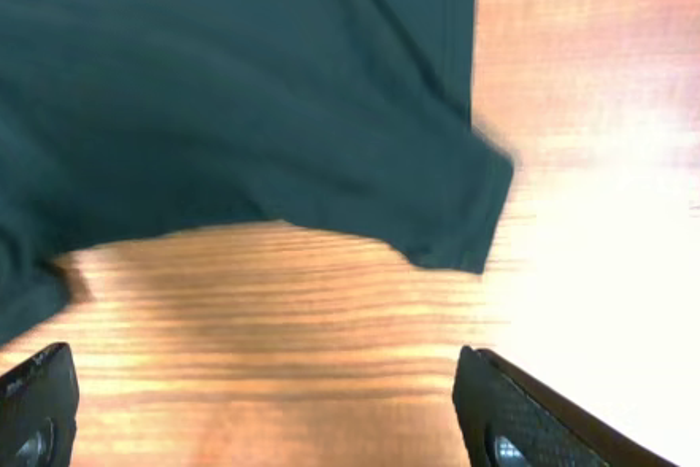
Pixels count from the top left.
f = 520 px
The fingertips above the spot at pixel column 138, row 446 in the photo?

Yes.

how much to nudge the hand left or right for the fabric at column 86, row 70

Something like 148 millimetres to the left.

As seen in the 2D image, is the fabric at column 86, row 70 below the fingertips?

No.

